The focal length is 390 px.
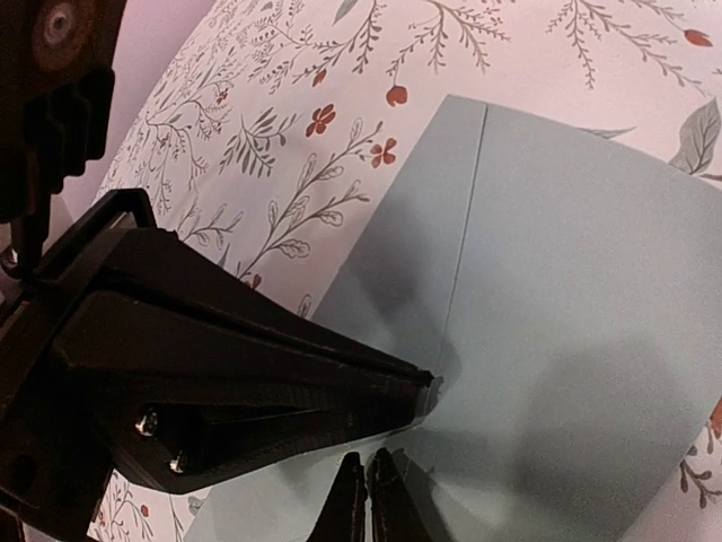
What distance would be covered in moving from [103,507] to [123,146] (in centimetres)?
41.1

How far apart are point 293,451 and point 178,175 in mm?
219

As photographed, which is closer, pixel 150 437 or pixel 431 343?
pixel 150 437

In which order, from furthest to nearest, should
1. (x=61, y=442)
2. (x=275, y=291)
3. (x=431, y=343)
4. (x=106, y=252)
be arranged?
(x=275, y=291) > (x=431, y=343) > (x=106, y=252) > (x=61, y=442)

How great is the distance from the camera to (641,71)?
0.269 ft

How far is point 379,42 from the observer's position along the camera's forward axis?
0.154 m

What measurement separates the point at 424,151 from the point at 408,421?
0.083m

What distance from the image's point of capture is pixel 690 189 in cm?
6.9

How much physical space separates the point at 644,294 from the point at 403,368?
59mm

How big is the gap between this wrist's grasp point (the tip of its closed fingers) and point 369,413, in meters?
0.022

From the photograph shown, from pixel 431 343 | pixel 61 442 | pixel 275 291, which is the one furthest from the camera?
pixel 275 291

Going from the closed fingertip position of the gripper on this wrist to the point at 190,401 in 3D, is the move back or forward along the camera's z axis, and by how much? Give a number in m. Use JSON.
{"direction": "back", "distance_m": 0.026}

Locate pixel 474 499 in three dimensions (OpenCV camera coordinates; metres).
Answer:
(0.027, 0.056, 0.080)

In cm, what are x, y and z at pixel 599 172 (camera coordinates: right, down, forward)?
(6.2, -2.5, 8.5)

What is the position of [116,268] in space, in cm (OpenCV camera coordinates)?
(-5.5, 0.0, 7.4)

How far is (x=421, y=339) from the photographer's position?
0.336 feet

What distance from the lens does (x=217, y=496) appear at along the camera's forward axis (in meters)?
0.132

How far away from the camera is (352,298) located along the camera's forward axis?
121 millimetres

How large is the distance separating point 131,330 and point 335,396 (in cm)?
4.4

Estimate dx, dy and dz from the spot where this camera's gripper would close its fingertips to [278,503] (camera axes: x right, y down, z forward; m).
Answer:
(-0.030, 0.028, 0.020)

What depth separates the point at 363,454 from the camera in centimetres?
10.0

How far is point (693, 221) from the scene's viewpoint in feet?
0.220

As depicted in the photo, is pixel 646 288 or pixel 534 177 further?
pixel 534 177

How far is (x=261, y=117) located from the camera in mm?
194

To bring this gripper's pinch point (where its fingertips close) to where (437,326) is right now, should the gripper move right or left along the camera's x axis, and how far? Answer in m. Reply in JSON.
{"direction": "right", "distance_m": 0.019}

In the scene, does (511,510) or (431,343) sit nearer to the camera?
(511,510)

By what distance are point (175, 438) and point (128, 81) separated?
0.528 meters
